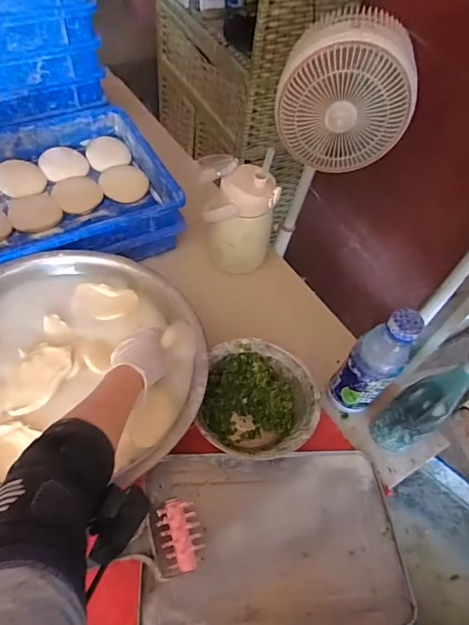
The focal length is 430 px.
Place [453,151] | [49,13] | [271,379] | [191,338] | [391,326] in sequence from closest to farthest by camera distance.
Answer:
[391,326] → [191,338] → [271,379] → [49,13] → [453,151]

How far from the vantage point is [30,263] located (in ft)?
2.110

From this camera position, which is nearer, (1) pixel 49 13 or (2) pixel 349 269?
(1) pixel 49 13

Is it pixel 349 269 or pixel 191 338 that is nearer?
pixel 191 338

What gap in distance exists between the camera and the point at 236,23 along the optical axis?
1224 millimetres

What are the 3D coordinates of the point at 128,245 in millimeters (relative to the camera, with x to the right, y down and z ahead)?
(-187, -114, 757)

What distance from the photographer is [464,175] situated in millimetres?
1088

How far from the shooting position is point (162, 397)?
563 mm

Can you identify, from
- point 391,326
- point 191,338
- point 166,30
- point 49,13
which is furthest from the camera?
point 166,30

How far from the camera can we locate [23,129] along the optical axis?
0.829 metres

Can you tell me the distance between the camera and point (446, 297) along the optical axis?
111.8 cm

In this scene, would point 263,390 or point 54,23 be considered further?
point 54,23

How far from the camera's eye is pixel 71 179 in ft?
2.781

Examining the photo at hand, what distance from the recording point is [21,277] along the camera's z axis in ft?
2.075

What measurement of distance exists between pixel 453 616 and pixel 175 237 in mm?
892

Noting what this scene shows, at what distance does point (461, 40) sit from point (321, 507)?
1.026m

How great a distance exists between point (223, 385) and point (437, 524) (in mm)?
589

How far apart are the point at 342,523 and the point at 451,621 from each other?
0.434 m

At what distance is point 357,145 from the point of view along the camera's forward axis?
3.034 ft

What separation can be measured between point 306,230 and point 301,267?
0.452 feet

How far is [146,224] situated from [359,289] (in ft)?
3.085

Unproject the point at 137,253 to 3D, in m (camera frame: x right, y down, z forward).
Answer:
(-0.182, -0.105, 0.808)

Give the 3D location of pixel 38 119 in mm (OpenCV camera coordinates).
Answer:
(-378, -363, 851)
